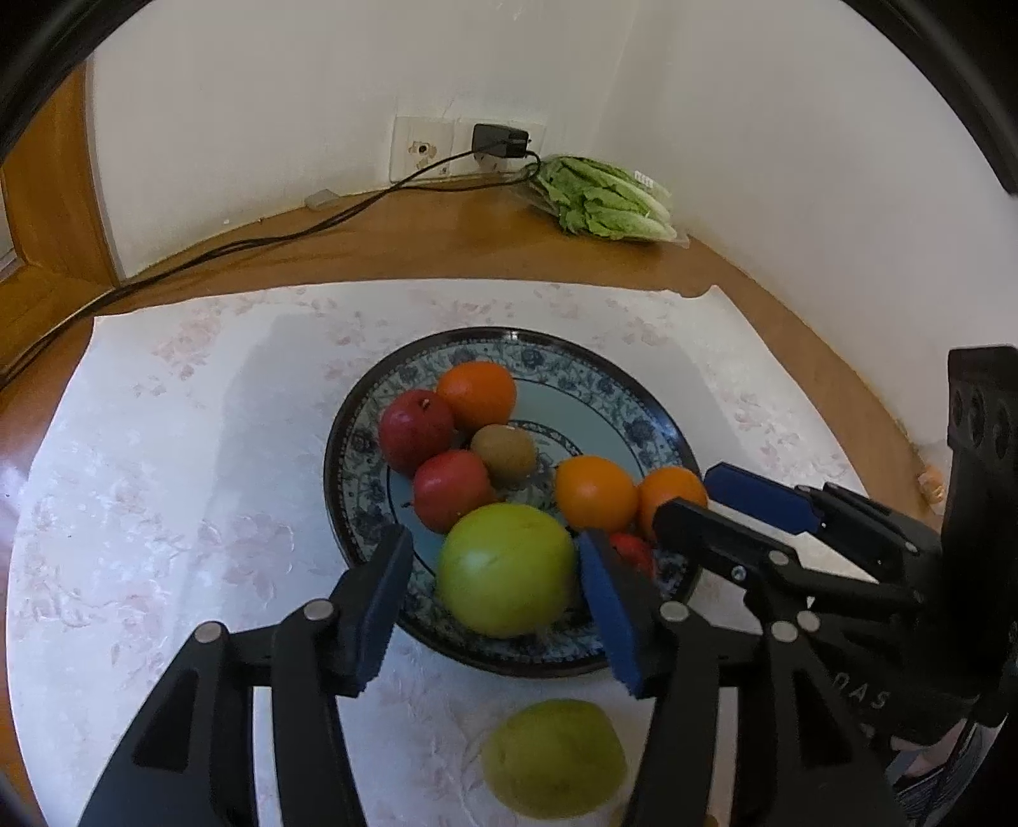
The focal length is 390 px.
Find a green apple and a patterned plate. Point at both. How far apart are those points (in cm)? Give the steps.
Green apple: at (507, 561), depth ~ 10.6 cm
Patterned plate: at (578, 403), depth ~ 21.3 cm
Gap in the image plane ~ 6.8 cm
Depth gap = 21.3 - 10.6 = 10.7 cm
Straight-line distance = sqrt(gap in the image plane**2 + depth gap**2) = sqrt(6.8**2 + 10.7**2) = 12.7 cm
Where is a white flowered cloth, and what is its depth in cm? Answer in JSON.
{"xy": [175, 506], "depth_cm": 13.2}
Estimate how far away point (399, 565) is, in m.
0.10
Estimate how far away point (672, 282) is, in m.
0.38
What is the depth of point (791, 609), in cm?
7.6
